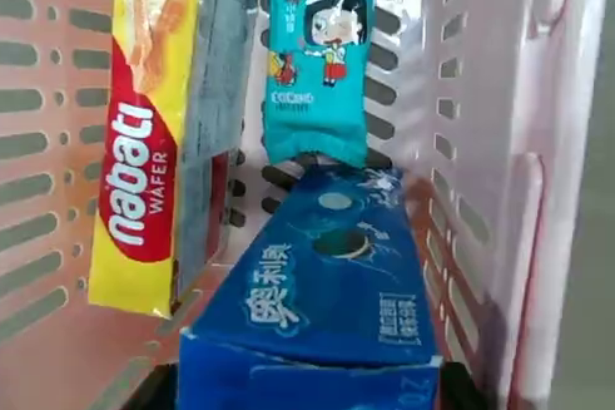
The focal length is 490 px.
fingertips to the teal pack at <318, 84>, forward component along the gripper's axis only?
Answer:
approximately 8.3 cm
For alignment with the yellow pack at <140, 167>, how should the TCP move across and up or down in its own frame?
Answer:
left by 6.6 cm, up by 6.4 cm
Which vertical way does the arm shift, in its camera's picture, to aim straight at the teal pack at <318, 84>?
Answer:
up
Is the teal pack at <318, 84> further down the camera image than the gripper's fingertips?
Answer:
no
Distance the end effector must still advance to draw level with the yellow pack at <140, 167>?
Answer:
approximately 3.2 cm
